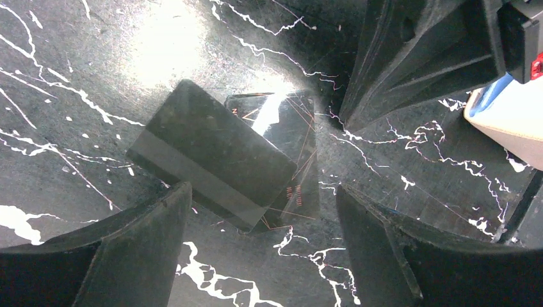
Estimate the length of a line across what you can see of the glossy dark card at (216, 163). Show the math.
Physical size ≈ 8.7 cm
Opposite edges: (154, 114), (270, 205)
Apparent size = √((270 - 154)² + (205 - 114)²) = 147 px
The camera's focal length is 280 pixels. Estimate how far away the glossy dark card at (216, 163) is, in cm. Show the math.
Depth = focal length × physical size / apparent size = 280 × 8.7 / 147 = 16.6 cm
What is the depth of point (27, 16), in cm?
12.2
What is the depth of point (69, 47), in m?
0.129
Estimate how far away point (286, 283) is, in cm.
19.3
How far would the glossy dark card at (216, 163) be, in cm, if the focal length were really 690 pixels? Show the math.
Depth = focal length × physical size / apparent size = 690 × 8.7 / 147 = 40.8 cm
